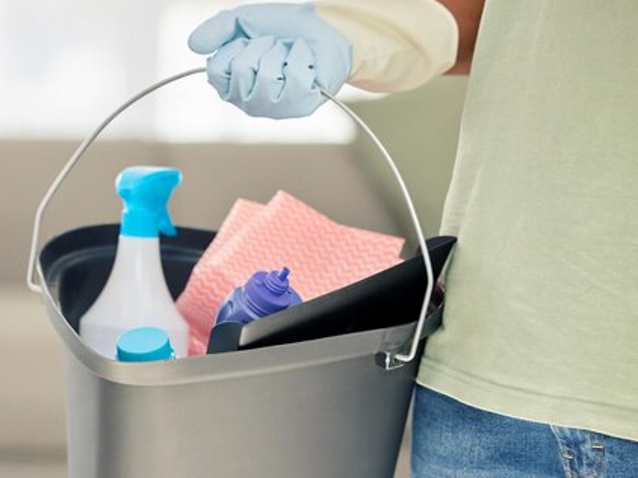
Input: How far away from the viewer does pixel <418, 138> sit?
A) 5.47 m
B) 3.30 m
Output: B
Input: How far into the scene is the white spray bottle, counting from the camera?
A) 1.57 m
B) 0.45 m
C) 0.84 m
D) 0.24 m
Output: A
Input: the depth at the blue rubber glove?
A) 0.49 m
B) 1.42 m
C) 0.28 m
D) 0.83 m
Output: B
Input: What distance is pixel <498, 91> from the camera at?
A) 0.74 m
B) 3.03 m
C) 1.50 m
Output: C
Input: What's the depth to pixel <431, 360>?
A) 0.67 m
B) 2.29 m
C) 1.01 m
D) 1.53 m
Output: D
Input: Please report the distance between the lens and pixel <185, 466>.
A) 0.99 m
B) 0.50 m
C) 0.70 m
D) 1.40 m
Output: D
